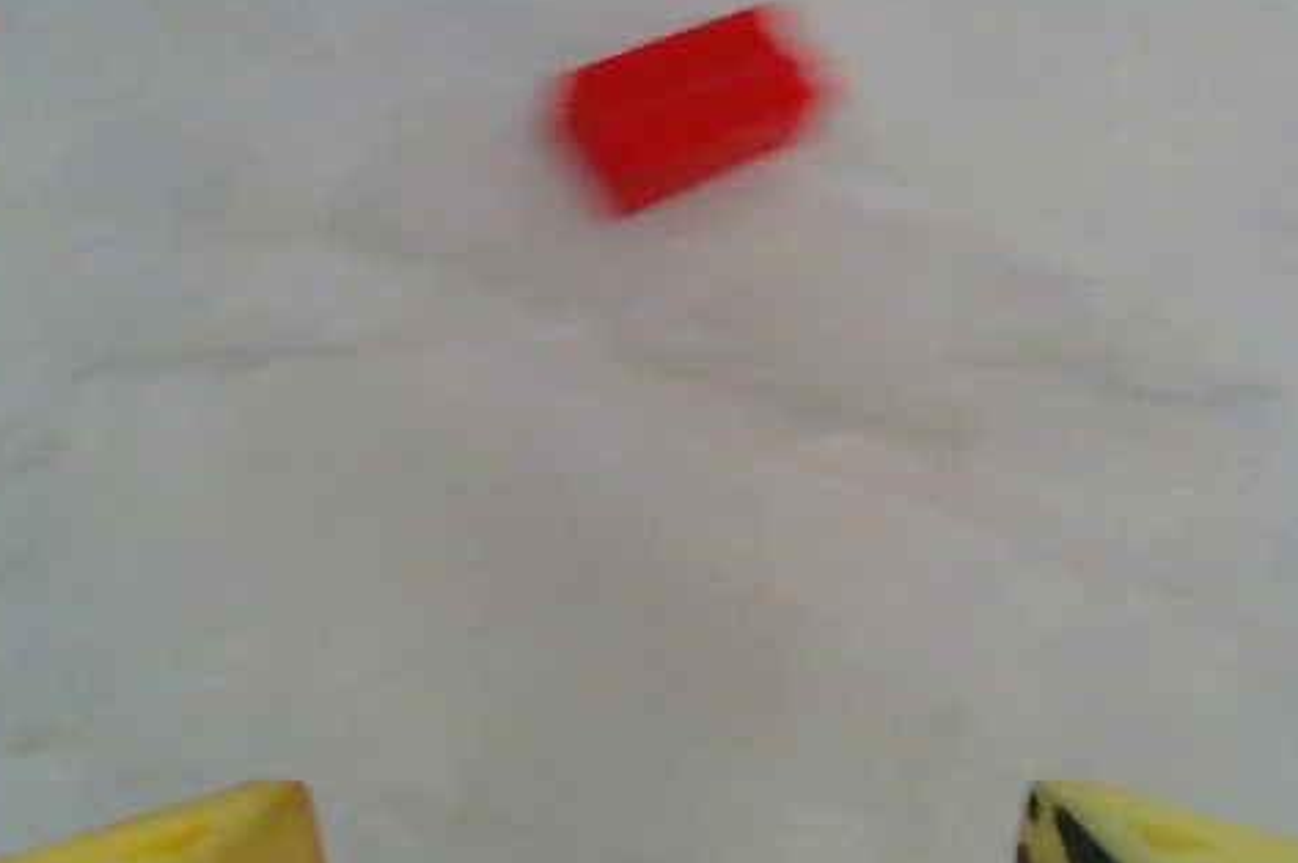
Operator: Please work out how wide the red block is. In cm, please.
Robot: 3.4cm.
